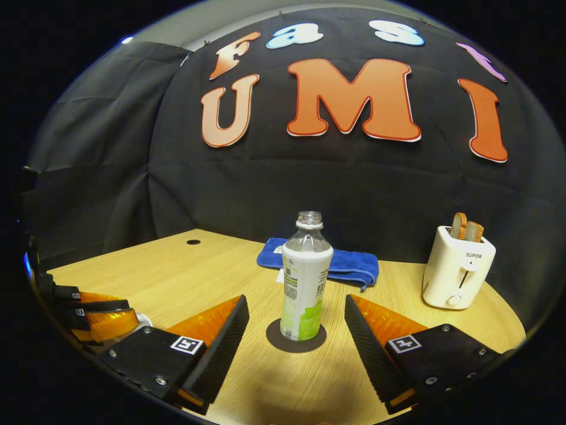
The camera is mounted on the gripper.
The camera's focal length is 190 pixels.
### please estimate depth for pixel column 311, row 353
About 0.20 m.

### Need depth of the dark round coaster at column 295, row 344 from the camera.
Around 0.21 m.

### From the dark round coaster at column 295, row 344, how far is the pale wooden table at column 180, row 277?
I'd say 0.33 m.

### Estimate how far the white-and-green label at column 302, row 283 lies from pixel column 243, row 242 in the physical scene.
Somewhere around 0.48 m.

